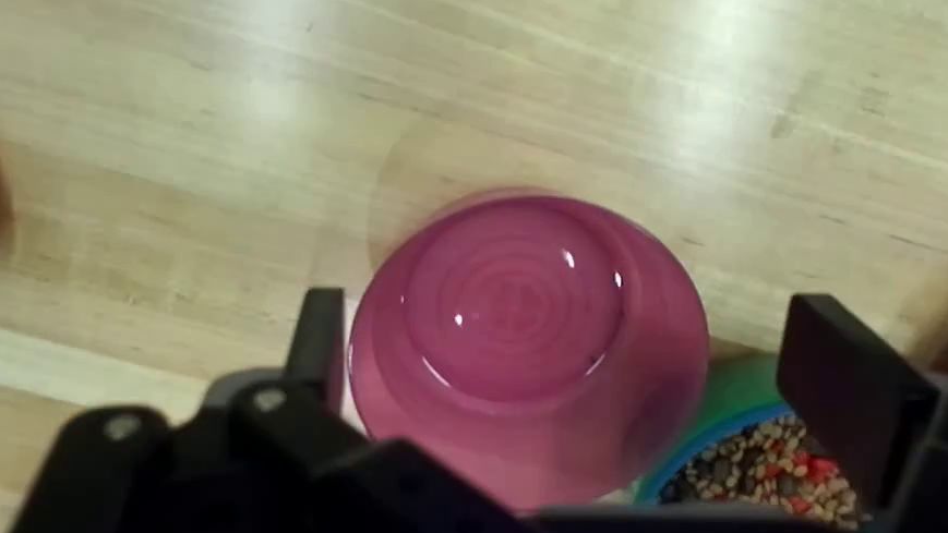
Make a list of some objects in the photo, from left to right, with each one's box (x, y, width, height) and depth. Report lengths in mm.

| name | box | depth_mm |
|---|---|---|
| pink bowl | [349, 196, 360, 314] | 312 |
| green bowl | [635, 354, 156, 150] | 283 |

